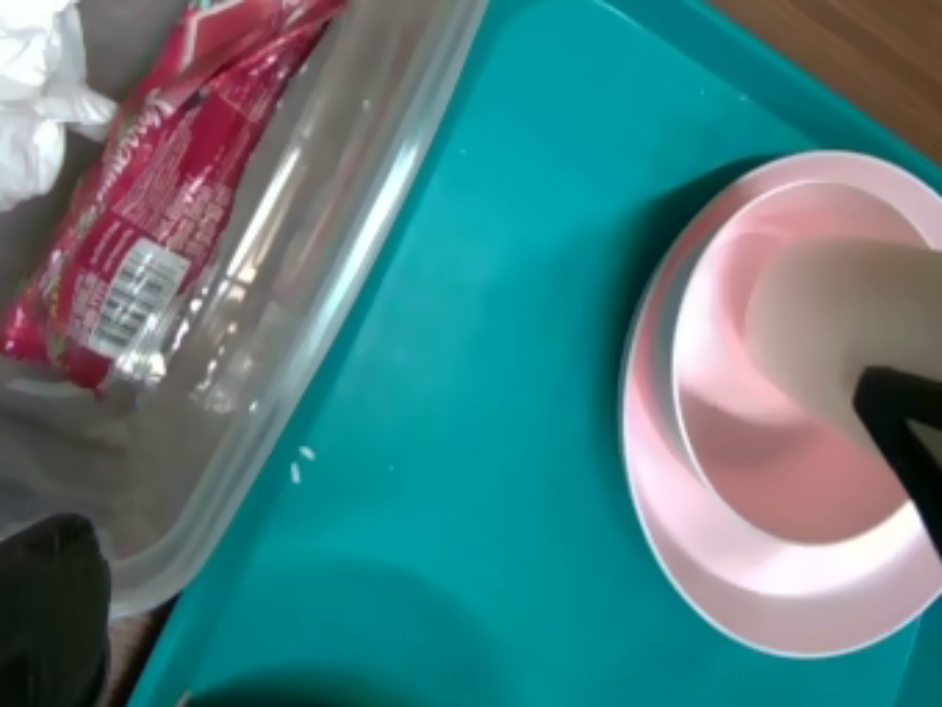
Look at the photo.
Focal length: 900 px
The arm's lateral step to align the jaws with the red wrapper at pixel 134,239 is 10.9 cm to the left.
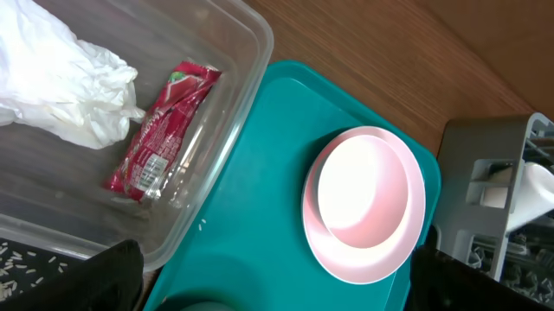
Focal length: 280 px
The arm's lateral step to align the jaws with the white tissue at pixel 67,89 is 15.5 cm to the left.
